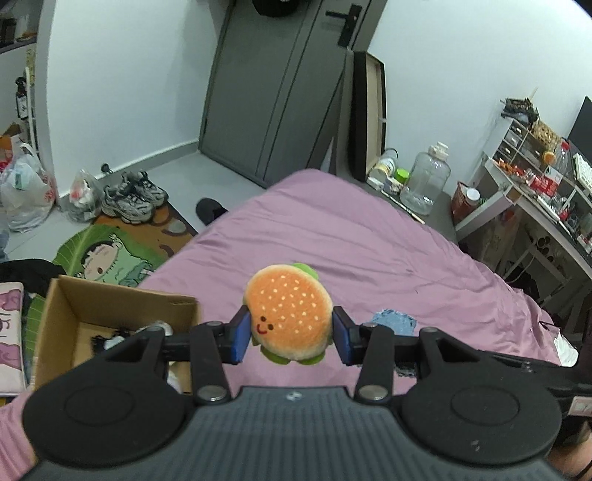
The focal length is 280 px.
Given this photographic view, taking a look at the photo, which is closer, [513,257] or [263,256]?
[263,256]

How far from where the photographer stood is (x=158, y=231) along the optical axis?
1.014 m

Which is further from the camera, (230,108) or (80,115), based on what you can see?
(230,108)

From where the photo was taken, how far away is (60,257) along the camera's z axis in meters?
0.756

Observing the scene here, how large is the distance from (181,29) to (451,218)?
1.407 m

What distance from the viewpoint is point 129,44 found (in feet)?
2.440

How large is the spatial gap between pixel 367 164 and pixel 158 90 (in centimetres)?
102.5

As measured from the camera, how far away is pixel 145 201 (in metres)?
1.012

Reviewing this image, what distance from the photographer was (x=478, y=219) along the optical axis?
0.690 m

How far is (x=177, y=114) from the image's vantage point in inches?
49.41

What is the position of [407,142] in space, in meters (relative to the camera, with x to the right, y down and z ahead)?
(0.485, -0.436, 1.024)

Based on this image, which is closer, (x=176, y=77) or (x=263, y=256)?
(x=263, y=256)

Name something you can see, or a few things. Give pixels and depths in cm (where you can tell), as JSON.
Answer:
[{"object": "clear jug", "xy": [425, 181]}, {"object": "open cardboard box", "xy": [74, 307], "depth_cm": 22.8}, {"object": "denim cushion", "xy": [394, 322]}, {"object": "bed", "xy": [370, 252], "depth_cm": 51.4}, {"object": "cluttered desk", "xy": [536, 192]}, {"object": "plush hamburger", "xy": [289, 309], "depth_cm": 13.9}]

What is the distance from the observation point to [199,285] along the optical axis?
36.1 centimetres

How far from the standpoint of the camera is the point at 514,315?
0.503m

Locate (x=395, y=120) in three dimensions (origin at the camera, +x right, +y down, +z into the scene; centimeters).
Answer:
(43.2, -52.3, 100.2)

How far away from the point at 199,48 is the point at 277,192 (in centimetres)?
111.2

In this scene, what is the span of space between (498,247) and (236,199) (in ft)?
3.930
